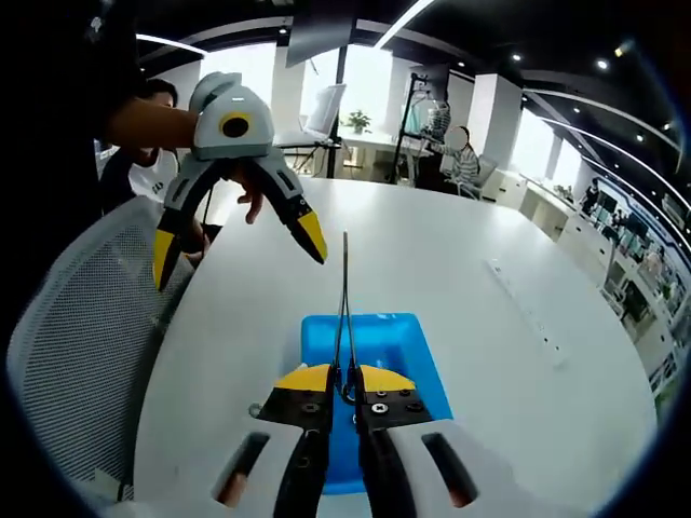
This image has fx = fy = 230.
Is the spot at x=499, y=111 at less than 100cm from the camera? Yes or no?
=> No
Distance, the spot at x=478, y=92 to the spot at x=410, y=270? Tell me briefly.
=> Roughly 466.3cm in a straight line.
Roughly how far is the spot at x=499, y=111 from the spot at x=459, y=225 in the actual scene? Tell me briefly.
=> Around 410.4cm, point to point.
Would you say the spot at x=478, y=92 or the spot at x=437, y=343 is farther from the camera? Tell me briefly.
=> It would be the spot at x=478, y=92.
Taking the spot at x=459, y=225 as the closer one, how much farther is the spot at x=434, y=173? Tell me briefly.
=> The spot at x=434, y=173 is 159.5cm farther back.
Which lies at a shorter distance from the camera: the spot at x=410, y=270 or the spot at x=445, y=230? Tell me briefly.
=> It's the spot at x=410, y=270.
